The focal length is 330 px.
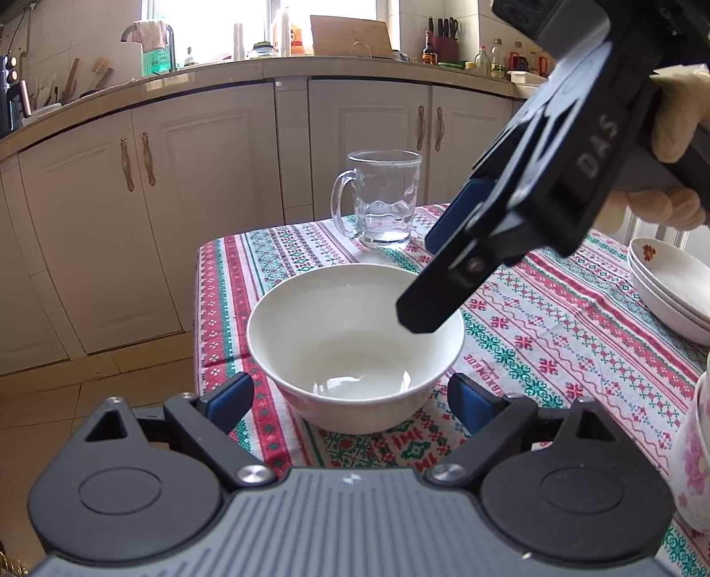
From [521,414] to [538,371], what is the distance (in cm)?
14.3

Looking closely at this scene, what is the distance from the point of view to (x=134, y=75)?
0.827 m

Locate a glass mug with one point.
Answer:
(382, 200)

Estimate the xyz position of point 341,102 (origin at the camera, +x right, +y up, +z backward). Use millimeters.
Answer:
(-27, 531, -781)

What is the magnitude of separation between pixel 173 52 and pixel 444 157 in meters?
1.017

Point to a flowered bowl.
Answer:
(695, 453)

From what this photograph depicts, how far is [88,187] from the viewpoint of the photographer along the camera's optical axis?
0.616 meters

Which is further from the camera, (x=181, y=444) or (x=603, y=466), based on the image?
(x=181, y=444)

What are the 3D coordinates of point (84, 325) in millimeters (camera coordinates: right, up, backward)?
(-836, -82, -783)

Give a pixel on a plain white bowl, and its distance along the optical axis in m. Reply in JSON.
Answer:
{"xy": [355, 346], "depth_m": 0.211}

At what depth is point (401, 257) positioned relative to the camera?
338mm

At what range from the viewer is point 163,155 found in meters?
0.675

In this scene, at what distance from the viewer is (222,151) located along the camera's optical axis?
28.97 inches

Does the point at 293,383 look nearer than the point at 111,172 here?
Yes

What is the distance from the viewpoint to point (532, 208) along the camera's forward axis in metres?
0.065

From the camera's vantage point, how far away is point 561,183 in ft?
0.199

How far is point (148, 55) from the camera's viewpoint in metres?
0.806

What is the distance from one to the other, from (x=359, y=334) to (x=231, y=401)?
0.362 feet

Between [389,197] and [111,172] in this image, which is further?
[111,172]

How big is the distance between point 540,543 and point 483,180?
0.579ft
